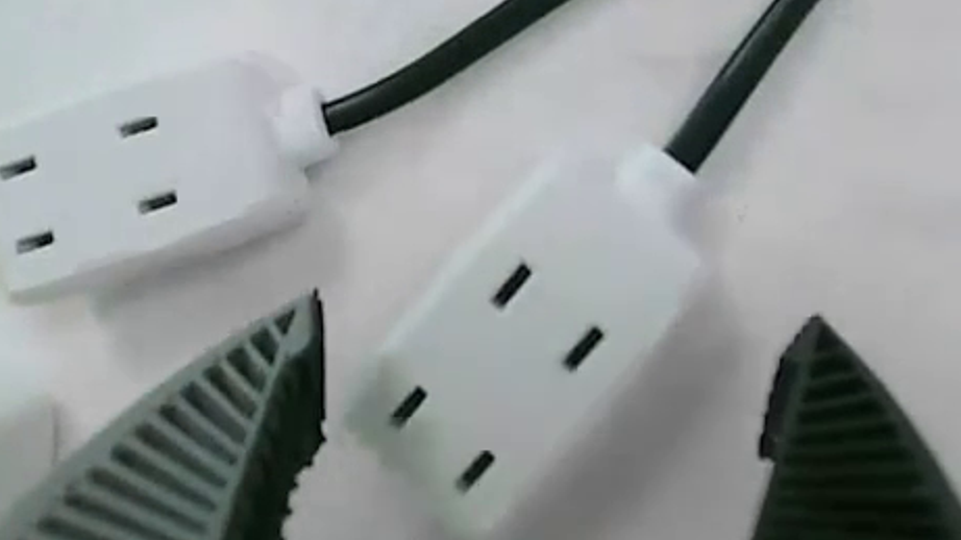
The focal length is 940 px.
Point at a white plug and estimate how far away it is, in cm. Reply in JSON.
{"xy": [165, 169], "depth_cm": 14.7}
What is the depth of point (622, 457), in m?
0.14
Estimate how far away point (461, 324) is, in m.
0.14
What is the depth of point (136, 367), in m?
0.17
